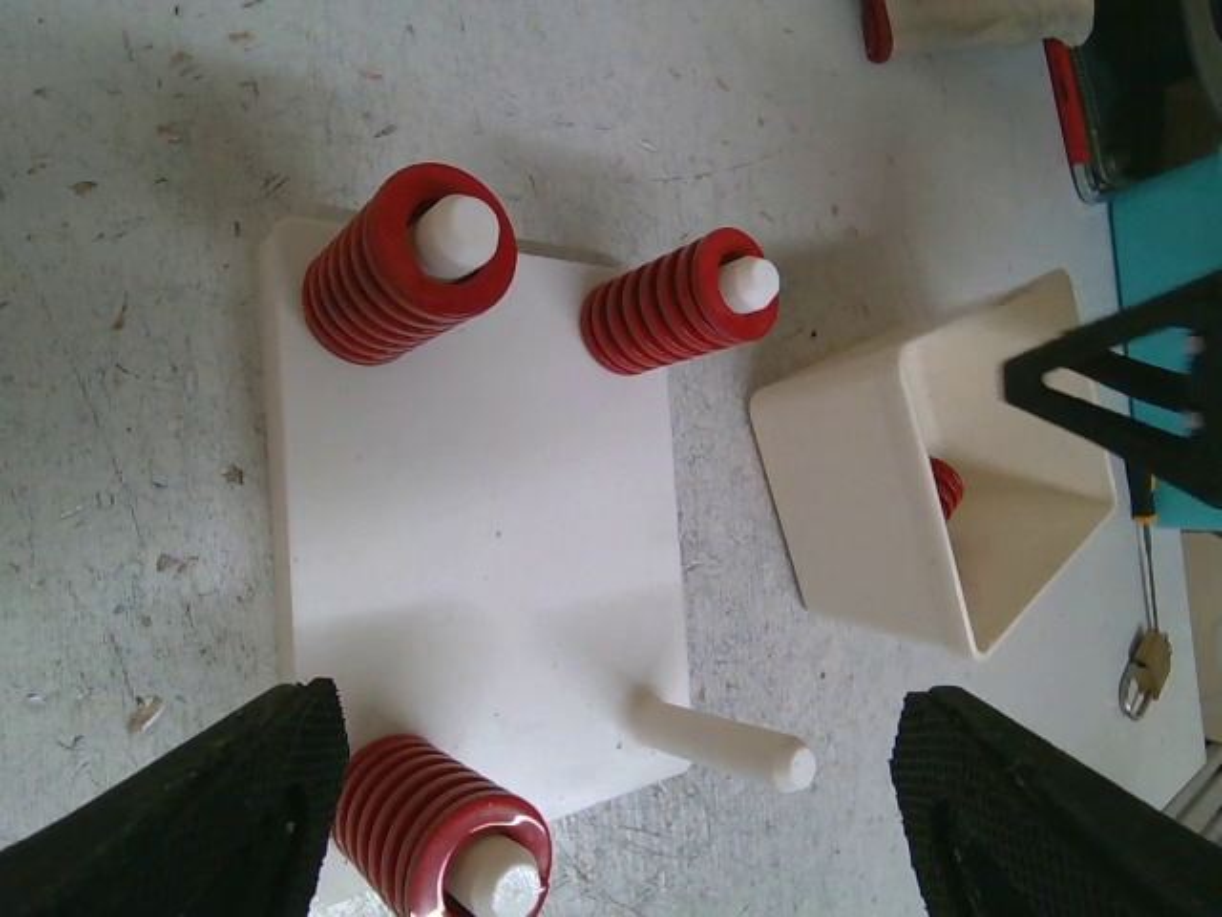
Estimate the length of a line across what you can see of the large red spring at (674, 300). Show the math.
Real size ≈ 2.8 cm
Opposite edges: (660, 258), (693, 356)
Apparent size = √((693 - 660)² + (356 - 258)²) = 103 px
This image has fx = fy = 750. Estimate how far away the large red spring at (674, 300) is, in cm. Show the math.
Distance = focal length × real size / apparent size = 750 × 2.8 / 103 = 20.4 cm
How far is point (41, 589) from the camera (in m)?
0.151
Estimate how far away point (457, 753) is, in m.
0.196
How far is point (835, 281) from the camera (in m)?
0.328
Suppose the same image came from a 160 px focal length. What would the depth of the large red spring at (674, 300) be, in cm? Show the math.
Distance = focal length × real size / apparent size = 160 × 2.8 / 103 = 4.3 cm
